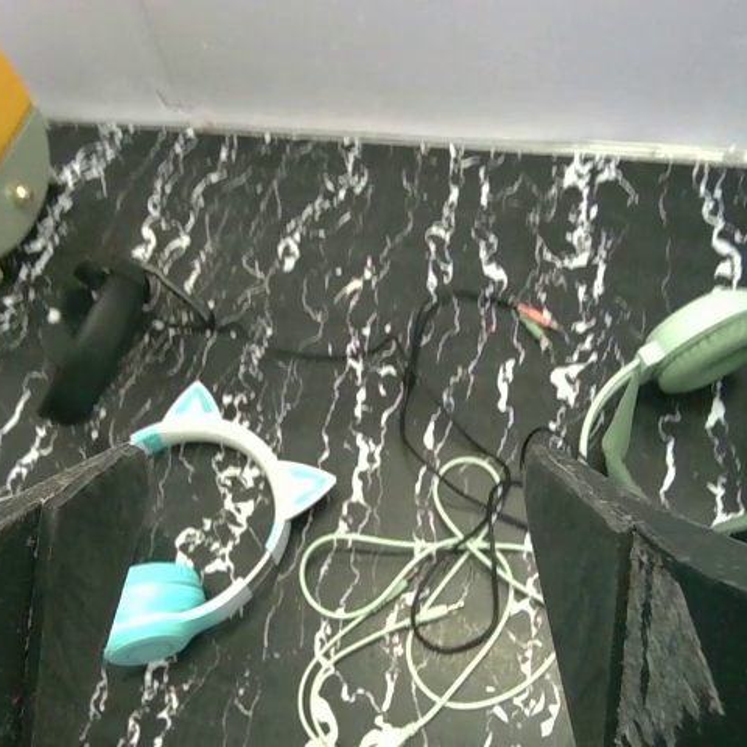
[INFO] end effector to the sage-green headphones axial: 26.4 centimeters
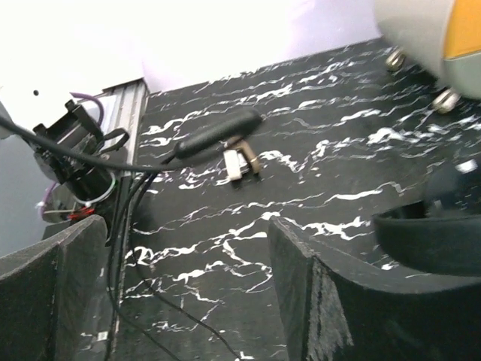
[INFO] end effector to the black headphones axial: 2.4 centimeters
